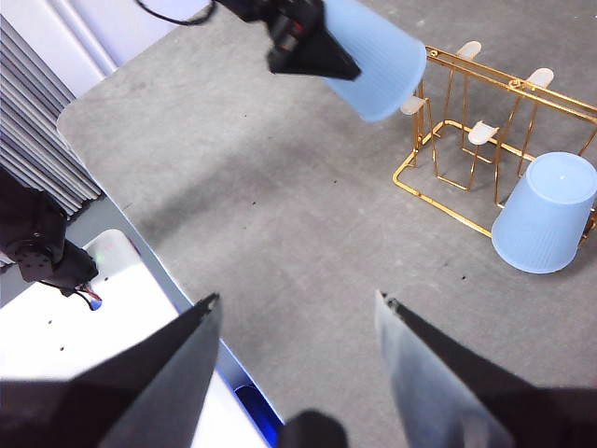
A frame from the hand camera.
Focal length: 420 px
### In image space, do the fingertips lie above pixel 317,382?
yes

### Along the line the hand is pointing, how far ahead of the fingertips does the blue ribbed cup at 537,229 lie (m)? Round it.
0.25 metres

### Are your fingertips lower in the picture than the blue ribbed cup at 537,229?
yes

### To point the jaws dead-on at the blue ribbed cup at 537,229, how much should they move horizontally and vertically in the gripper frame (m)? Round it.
0.21 metres to the right; 0.07 metres down

